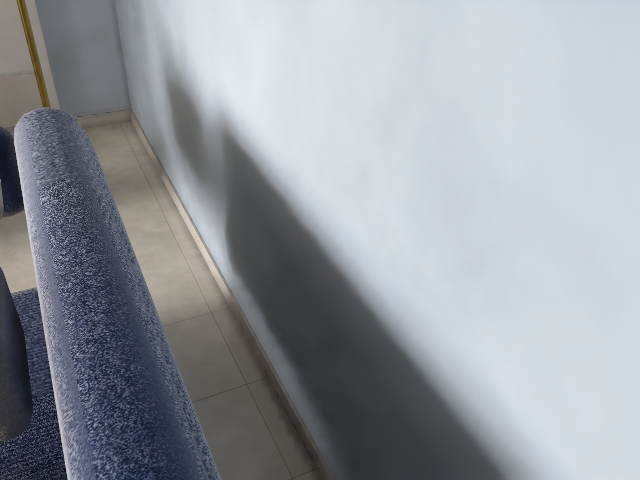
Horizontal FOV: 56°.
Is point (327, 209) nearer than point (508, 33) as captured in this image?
No

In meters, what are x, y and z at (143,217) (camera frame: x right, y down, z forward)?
(-0.968, -0.123, 3.265)

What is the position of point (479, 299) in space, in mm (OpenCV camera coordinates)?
(267, 100, 996)

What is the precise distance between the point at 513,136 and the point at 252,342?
1816 millimetres

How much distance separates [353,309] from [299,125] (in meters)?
0.487

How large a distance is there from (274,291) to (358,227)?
2.567ft

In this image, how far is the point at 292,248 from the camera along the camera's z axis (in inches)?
70.46

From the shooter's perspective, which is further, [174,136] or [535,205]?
[174,136]

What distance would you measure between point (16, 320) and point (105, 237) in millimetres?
437

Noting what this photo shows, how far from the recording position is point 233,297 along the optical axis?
2.624 m

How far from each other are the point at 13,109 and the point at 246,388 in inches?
102.32

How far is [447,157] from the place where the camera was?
98.6cm

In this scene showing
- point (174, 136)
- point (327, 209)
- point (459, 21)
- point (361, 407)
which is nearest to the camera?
point (459, 21)

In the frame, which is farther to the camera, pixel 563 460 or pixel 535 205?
pixel 563 460

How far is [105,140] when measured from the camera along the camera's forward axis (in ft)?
13.096

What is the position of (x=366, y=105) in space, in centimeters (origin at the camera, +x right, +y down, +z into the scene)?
(9.3, -26.9, 118.9)

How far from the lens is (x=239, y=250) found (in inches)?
93.32

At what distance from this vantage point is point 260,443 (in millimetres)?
2129

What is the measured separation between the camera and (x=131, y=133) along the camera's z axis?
13.421 ft

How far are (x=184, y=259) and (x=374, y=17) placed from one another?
2.103 metres

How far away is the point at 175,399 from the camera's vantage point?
3.243 ft

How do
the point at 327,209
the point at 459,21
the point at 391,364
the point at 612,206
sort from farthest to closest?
the point at 327,209 > the point at 391,364 > the point at 459,21 > the point at 612,206

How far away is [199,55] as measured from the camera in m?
2.241
